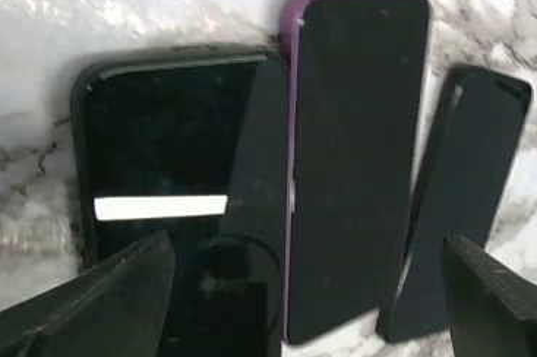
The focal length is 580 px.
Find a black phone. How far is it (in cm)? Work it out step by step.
Position in the image: (477, 126)
Edge pixels: (417, 336), (493, 72)
Size in the image = sqrt((493 - 417)^2 + (336 - 72)^2) = 275 px
True size: about 14.4 cm
Distance from the camera = focal length * true size / size in the image = 580 * 14.4 / 275 = 30.4 cm
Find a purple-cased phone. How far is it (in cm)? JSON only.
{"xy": [294, 9], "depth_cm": 19.3}
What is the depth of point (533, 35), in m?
0.312
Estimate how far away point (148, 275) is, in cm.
13.1
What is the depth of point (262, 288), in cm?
21.8
